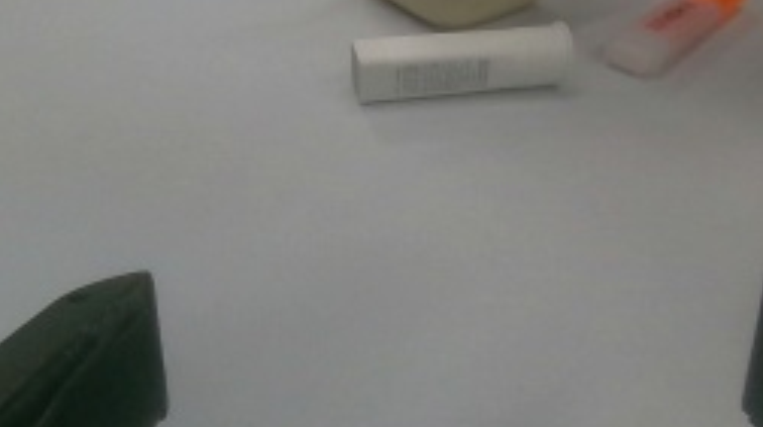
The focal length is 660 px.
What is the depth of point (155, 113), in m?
0.251
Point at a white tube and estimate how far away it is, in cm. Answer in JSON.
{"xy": [446, 65], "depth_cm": 25.8}
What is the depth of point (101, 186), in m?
0.220
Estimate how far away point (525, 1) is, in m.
0.324
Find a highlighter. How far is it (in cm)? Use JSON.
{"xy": [685, 19], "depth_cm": 30.8}
